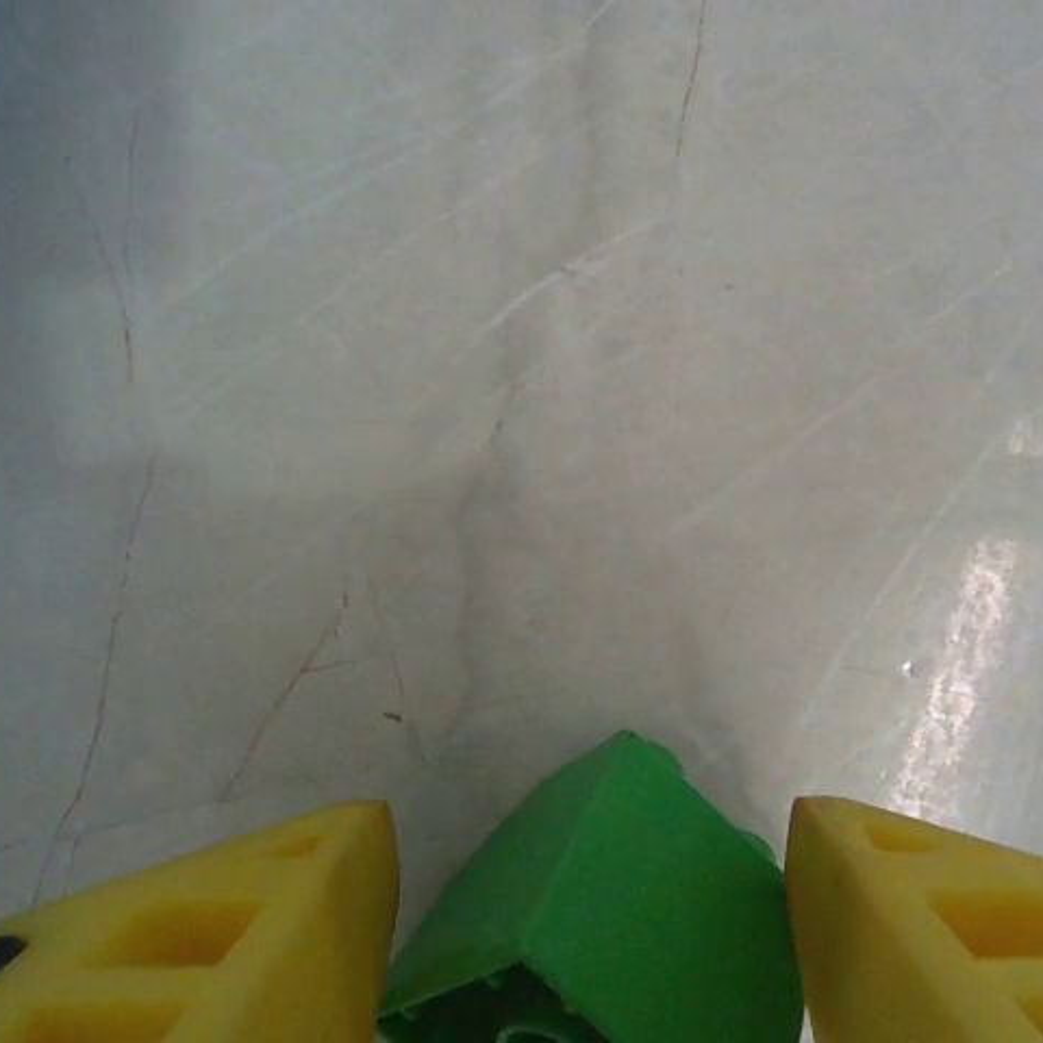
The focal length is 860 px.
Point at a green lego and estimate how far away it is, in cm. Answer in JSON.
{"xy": [618, 913], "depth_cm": 8.0}
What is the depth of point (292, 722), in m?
0.099
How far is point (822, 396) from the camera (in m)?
0.110
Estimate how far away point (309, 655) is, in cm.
9.9
